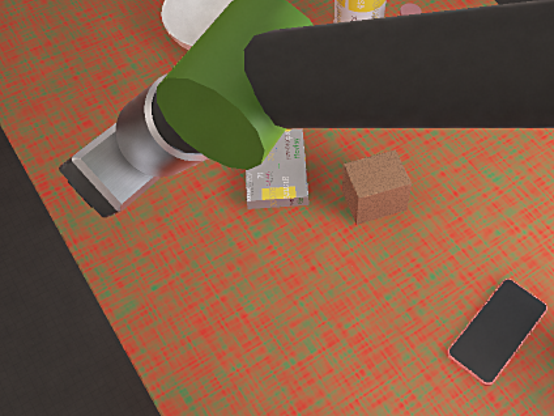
viewer distance to the spot at (358, 213) (centimetres) ... 93.6
the phone near (497, 331) depth estimate (centimetres) ... 85.6
the box near (280, 175) camera depth (centimetres) ... 98.3
further back: the spot at (130, 89) or the spot at (425, 285) ... spot at (130, 89)
the spot at (182, 17) or the spot at (393, 229) farther away ... spot at (182, 17)
the spot at (484, 376) depth from viewpoint (centimetres) ... 82.6
